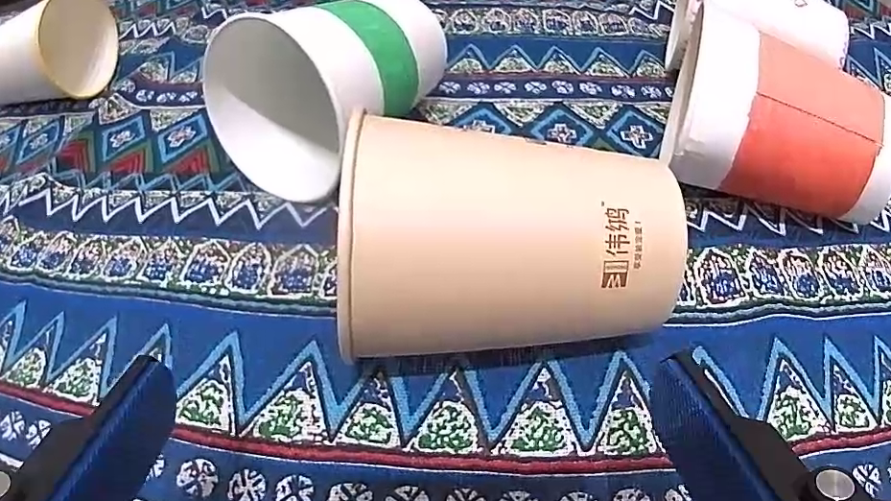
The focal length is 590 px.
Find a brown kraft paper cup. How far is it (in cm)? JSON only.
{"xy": [467, 238], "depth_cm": 13.2}
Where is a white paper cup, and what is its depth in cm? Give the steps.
Pixel: (287, 78)
Opposite edges: (209, 118), (437, 84)
Size in the image = sqrt((437 - 209)^2 + (118 - 84)^2) = 231 px
Actual size ≈ 9.9 cm
Depth = focal length * actual size / size in the image = 590 * 9.9 / 231 = 25.3 cm
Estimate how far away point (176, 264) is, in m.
0.210
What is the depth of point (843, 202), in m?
0.171
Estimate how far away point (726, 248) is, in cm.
18.7
